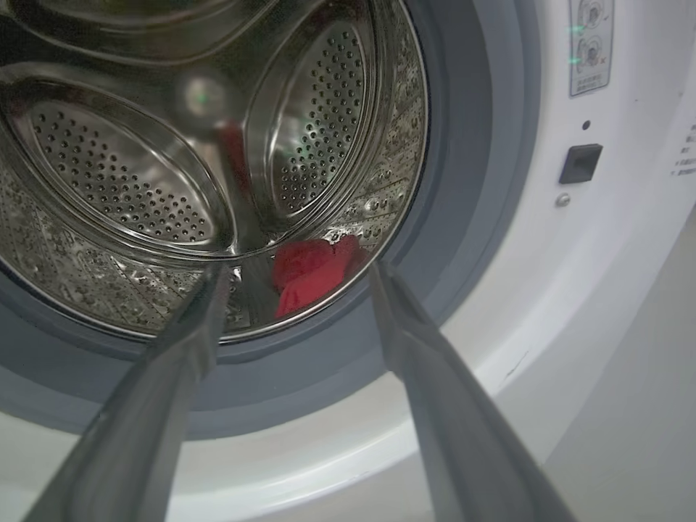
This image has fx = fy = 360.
From the lens, the spot at column 666, row 468 is about 54.5 centimetres away.
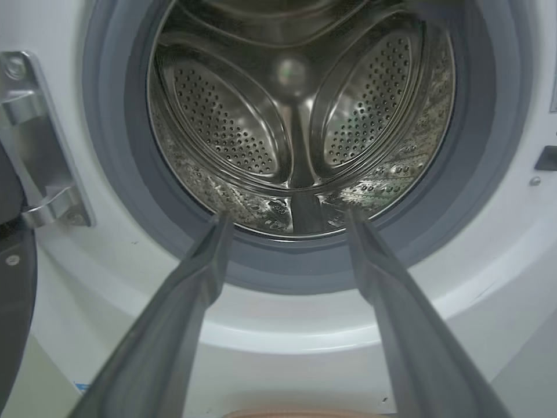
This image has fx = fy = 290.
From the lens, the spot at column 286, row 313 is about 34.0 centimetres away.
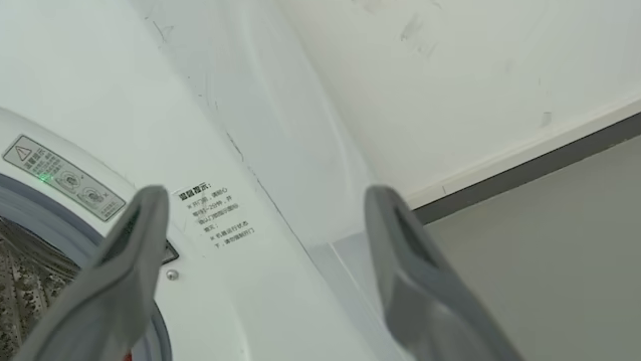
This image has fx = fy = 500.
From the lens, the spot at column 284, row 332 is about 36.0 centimetres away.
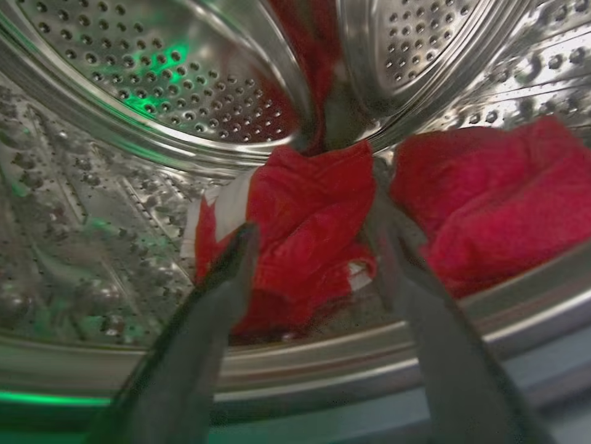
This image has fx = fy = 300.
From the lens, the spot at column 351, row 418 is about 12.5 centimetres away.
